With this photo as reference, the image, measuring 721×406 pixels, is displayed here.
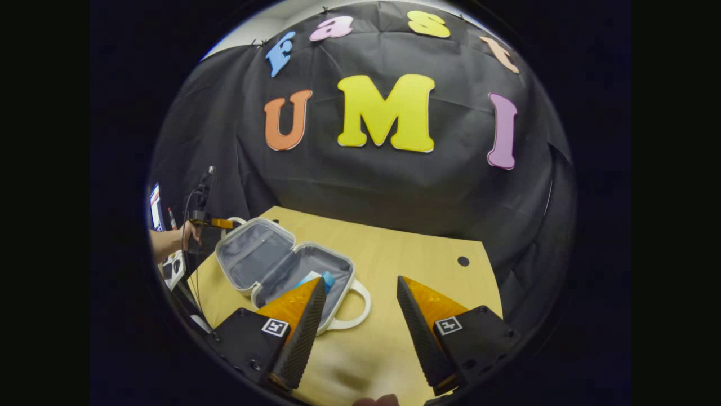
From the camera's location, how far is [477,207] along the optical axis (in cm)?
64.1

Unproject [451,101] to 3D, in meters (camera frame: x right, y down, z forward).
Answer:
(0.337, -0.481, 0.470)

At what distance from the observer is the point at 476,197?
62.6 centimetres

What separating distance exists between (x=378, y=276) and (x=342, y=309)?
7.06 inches

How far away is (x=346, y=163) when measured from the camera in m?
0.743

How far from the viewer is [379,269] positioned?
0.597m

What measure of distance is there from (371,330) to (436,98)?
85.5 centimetres

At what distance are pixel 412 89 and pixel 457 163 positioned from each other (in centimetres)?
35.9

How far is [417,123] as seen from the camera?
1.859 ft

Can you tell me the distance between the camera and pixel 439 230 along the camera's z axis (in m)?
0.761

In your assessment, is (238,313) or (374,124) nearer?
(238,313)

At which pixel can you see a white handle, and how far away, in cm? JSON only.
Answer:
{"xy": [352, 307], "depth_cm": 46.2}

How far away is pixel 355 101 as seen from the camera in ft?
1.939

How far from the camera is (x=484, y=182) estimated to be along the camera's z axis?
1.906ft

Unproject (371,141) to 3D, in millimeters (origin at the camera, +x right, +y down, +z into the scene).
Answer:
(55, -349, 661)

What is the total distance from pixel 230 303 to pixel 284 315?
19.91 inches

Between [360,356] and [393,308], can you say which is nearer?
[360,356]

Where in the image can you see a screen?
(155,206)

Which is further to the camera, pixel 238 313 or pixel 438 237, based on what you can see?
pixel 438 237

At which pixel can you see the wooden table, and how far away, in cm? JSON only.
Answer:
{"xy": [405, 253], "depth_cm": 66.5}
